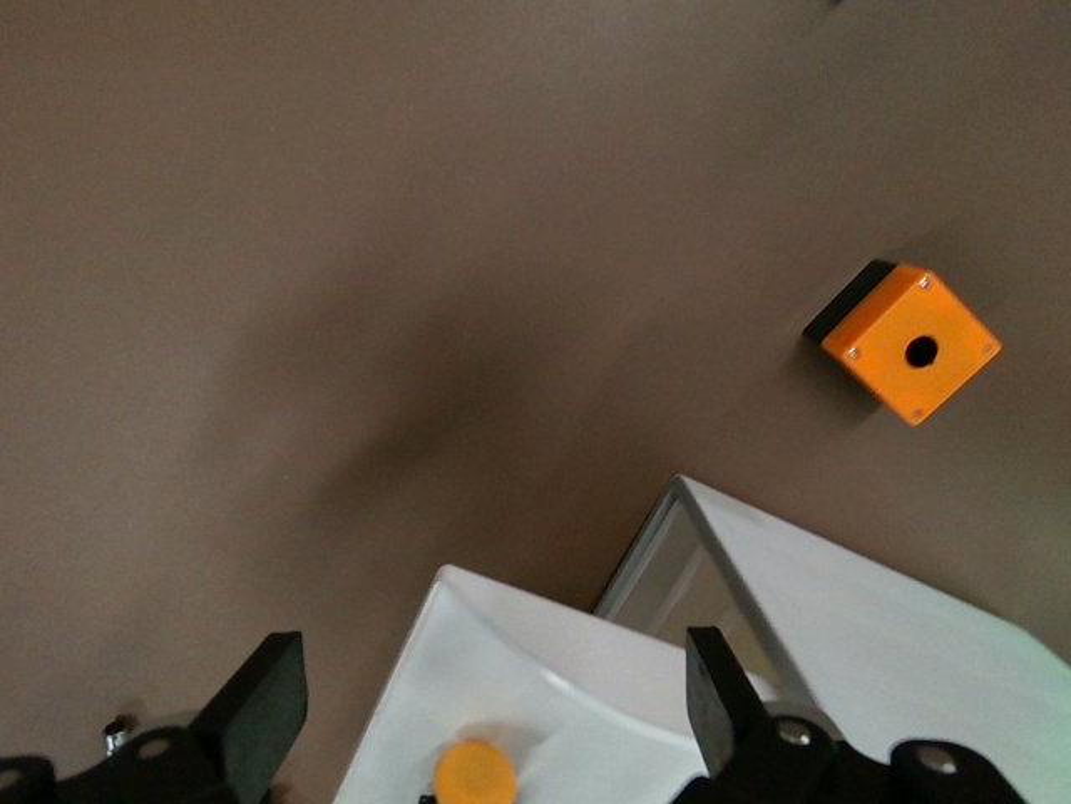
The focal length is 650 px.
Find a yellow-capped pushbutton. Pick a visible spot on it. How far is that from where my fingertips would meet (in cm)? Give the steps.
Where the fingertips would meet: at (496, 640), depth ≈ 16.4 cm
Yellow-capped pushbutton: at (474, 771), depth ≈ 29.1 cm
Ahead = object depth - fingertip depth = 29.1 - 16.4 = 12.7 cm
Right of the fingertips ≈ -1.8 cm
Down from the fingertips ≈ 10.6 cm
Distance = sqrt(ahead^2 + right^2 + down^2) = sqrt(12.7^2 + (-1.8)^2 + 10.6^2) = 16.6 cm
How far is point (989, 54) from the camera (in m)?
0.411
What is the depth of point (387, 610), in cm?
55.2
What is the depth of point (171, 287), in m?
0.451
